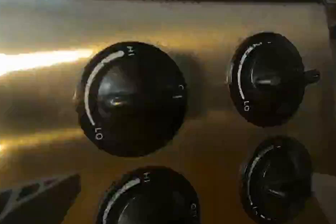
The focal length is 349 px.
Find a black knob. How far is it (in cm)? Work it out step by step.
Pixel: (131, 97)
Edges: (132, 42), (132, 157)
Apparent span = 157 - 42 = 115 px
Real span ≈ 6.8 cm
Depth = focal length · real span / apparent span = 349 · 6.8 / 115 = 20.6 cm
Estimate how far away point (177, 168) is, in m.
0.221
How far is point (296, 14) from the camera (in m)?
0.267
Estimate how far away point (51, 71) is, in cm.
18.8
